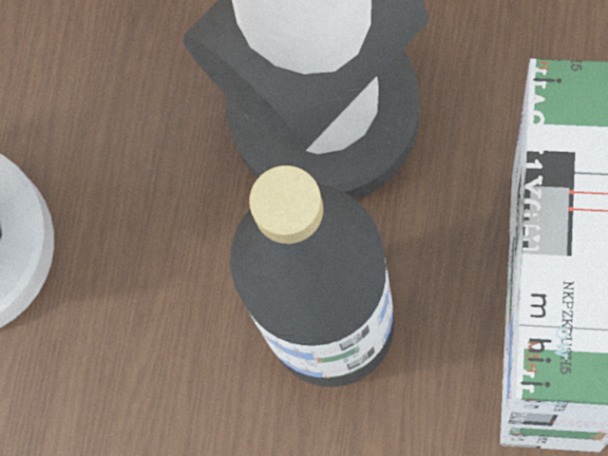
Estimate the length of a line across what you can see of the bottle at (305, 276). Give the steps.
Physical size ≈ 7.4 cm
Endpoints: (235, 288), (385, 263)
Apparent size = sqrt((385 - 235)^2 + (288 - 263)^2) = 152 px
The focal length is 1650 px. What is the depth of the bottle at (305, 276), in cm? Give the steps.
Distance = focal length * physical size / apparent size = 1650 * 7.4 / 152 = 80.3 cm
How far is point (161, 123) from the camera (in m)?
1.031
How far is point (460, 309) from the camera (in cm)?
98.9
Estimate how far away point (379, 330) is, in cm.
89.6
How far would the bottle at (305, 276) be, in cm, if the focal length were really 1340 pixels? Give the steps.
Distance = focal length * physical size / apparent size = 1340 * 7.4 / 152 = 65.2 cm
